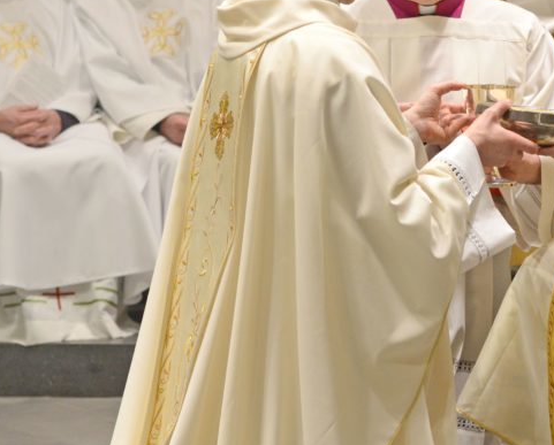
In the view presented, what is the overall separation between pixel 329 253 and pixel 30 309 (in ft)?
20.3

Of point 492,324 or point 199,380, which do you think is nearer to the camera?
point 199,380

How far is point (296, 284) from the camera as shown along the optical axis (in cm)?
680

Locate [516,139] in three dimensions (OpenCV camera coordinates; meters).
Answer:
(0.47, -0.16, 7.36)

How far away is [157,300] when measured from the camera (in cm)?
736

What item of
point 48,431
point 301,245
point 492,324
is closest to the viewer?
point 301,245

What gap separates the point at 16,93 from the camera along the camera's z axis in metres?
14.3

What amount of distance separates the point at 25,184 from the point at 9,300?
1.41 feet

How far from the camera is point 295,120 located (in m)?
6.78

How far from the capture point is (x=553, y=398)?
25.1 feet

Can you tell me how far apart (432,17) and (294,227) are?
79.6 inches

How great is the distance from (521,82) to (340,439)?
86.8 inches

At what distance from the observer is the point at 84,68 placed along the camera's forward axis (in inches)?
569

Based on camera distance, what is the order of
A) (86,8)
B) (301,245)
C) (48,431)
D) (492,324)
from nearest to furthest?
(301,245)
(492,324)
(48,431)
(86,8)

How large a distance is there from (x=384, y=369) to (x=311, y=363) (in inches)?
7.0

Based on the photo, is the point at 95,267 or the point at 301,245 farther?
the point at 95,267

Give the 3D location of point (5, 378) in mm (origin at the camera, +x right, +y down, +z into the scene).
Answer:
(-922, 531, 12691)

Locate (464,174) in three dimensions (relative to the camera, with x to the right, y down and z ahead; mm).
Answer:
(357, -92, 7079)

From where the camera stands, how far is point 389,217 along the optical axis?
6.76 m

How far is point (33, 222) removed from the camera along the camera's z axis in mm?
13111

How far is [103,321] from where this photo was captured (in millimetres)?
13024

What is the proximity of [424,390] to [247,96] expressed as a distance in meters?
0.65

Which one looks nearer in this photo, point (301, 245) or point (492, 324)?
point (301, 245)
